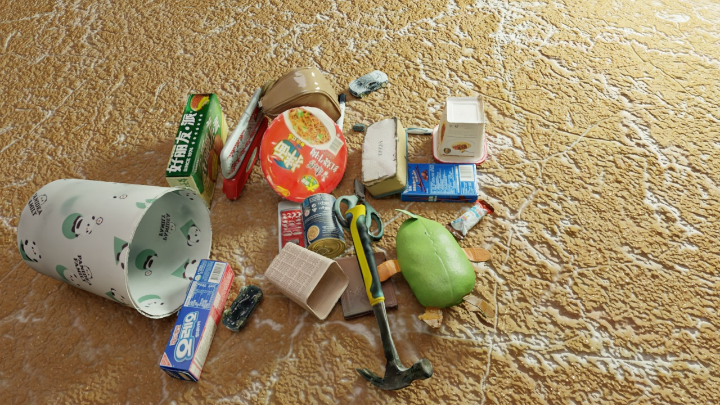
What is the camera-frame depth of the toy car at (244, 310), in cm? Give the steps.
Edges: (256, 285), (227, 328)
Real size across the line of sight ≈ 9.2 cm
Size in pixels = sqrt((256 - 227)^2 + (328 - 285)^2) = 52 px
Focal length ≈ 520 px
Distance from the camera = focal length * real size / size in pixels = 520 * 9.2 / 52 = 92.0 cm
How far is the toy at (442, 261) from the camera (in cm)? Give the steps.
Edges: (435, 221), (435, 327)
Real size across the line of sight ≈ 19.1 cm
Size in pixels = 327 - 221 = 106 px
Distance from the camera = focal length * real size / size in pixels = 520 * 19.1 / 106 = 93.7 cm
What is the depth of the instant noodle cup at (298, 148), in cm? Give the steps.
Edges: (299, 106), (299, 202)
Real size across the line of sight ≈ 19.8 cm
Size in pixels = 202 - 106 = 96 px
Distance from the camera = focal length * real size / size in pixels = 520 * 19.8 / 96 = 107.2 cm
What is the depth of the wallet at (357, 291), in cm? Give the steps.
Edges: (351, 256), (364, 315)
Real size across the line of sight ≈ 11.1 cm
Size in pixels = sqrt((364 - 351)^2 + (315 - 256)^2) = 60 px
Distance from the camera = focal length * real size / size in pixels = 520 * 11.1 / 60 = 96.2 cm
